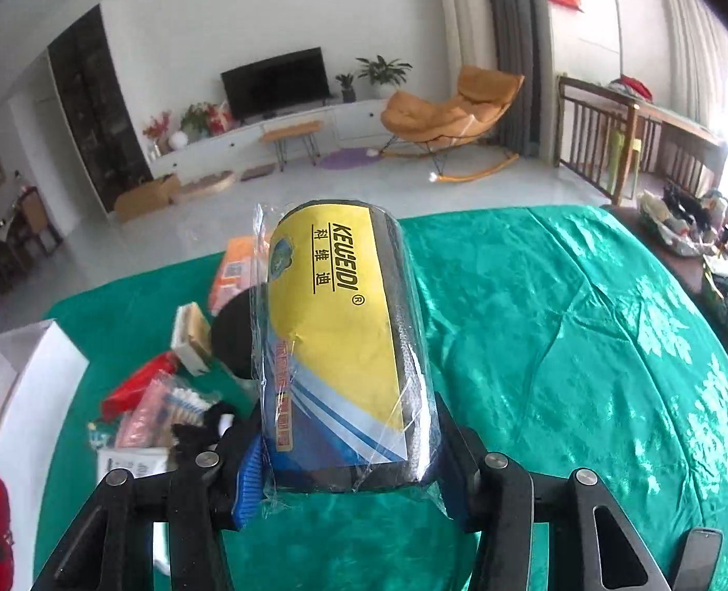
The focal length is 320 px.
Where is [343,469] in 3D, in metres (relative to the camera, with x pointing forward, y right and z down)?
(0.079, -0.005, 0.047)

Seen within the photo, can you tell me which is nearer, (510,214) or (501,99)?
(510,214)

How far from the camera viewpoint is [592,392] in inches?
9.94

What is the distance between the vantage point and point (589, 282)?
1.188 feet

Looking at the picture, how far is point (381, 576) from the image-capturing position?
170 millimetres

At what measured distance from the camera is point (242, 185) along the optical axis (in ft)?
7.493

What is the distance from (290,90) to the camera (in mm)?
2244

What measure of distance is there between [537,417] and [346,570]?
0.689ft

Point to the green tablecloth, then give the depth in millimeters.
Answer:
(561, 360), 287 millimeters

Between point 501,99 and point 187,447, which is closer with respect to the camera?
point 187,447

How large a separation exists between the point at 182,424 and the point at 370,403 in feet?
0.810

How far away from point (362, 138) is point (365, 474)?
2.724 metres

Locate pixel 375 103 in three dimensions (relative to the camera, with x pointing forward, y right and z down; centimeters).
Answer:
(227.3, 10.9, -155.9)

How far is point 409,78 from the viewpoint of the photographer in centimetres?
222.7

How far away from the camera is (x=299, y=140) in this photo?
7.829ft

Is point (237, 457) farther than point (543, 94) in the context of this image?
No

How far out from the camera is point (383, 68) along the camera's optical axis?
84.16 inches

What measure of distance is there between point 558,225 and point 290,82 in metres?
2.557

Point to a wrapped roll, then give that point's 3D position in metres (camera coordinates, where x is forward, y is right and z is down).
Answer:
(340, 345), at (0.096, -0.007, 0.015)
